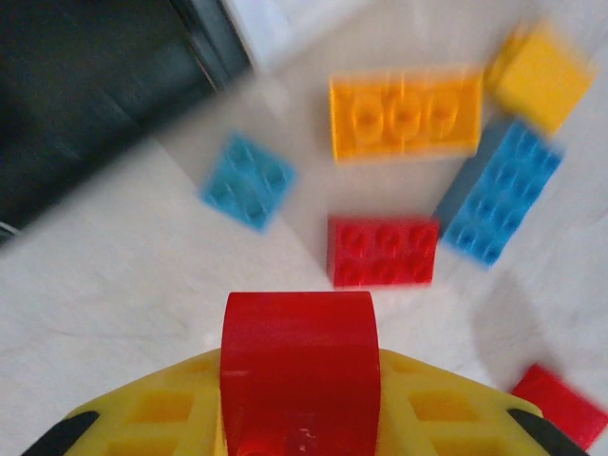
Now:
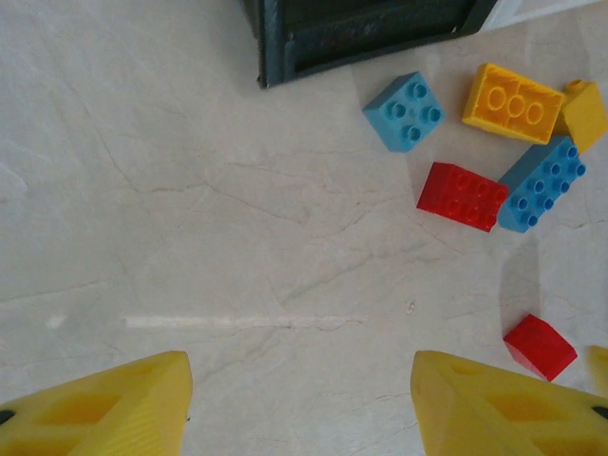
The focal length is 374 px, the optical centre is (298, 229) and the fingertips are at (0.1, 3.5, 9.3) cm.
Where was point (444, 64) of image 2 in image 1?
[294, 91]
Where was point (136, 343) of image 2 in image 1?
out of view
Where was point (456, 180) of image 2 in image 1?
[348, 240]
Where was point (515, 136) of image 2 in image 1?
[424, 150]
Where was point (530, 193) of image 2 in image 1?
[477, 217]
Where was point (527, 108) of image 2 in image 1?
[427, 109]
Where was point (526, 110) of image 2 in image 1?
[427, 112]
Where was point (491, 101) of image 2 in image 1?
[361, 123]
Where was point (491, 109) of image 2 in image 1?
[366, 134]
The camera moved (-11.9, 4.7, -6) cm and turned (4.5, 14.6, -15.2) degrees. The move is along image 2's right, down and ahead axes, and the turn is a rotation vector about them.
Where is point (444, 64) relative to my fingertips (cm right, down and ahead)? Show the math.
Match in image 1: (294, 91)
Lens distortion: small
Corrected for the turn = (294, 91) rotated by (-4.5, -14.6, 15.2) degrees = (232, 112)
Shift in x = 232 - 444 = -212 px
Pixels from centre = 232 - 298 = -66 px
Depth = (focal length * move right - pixels from centre * move ahead) / shift = (374 * (-11.9) - (-66) * (-6)) / (-212) = (-4450.6 - 396) / (-212) = -4846.6 / (-212) = 22.9 cm
Right of the camera = (x - centre x) * depth / focal length = (444 - 298) * 22.9 / 374 = 8.9 cm
Down from the camera = (y - centre y) * depth / focal length = (64 - 229) * 22.9 / 374 = -10.1 cm
Offset = (right, down, depth) - fingertips = (8.9, -10.1, 22.9) - (0.1, 3.5, 9.3) = (8.8, -13.6, 13.6) cm
Between the fingers? no
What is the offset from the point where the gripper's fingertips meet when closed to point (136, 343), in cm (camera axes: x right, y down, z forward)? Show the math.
Match in image 1: out of view, so can't triangulate
Depth ~ 20.9 cm
Right of the camera = (x - centre x) * depth / focal length = (136 - 298) * 20.9 / 374 = -9.1 cm
Down from the camera = (y - centre y) * depth / focal length = (343 - 229) * 20.9 / 374 = 6.4 cm
Offset = (right, down, depth) - fingertips = (-9.1, 6.4, 20.9) - (0.1, 3.5, 9.3) = (-9.2, 2.9, 11.6) cm
Between the fingers? no
